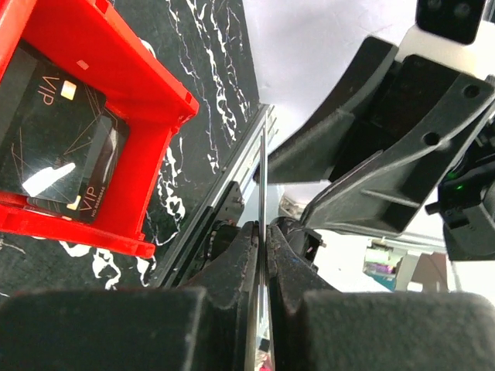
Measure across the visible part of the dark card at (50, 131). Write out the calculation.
True size ≈ 8.5 cm
Opposite edges: (38, 197), (63, 70)
Apparent size = √((63 − 38)² + (197 − 70)²) = 129 px
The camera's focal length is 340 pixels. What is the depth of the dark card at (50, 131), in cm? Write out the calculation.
Depth = focal length × true size ÷ apparent size = 340 × 8.5 ÷ 129 = 22.4 cm
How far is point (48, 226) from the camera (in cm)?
15.4
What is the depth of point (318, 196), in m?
0.171
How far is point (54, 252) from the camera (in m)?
0.249
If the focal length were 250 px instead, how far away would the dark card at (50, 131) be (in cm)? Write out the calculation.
Depth = focal length × true size ÷ apparent size = 250 × 8.5 ÷ 129 = 16.5 cm
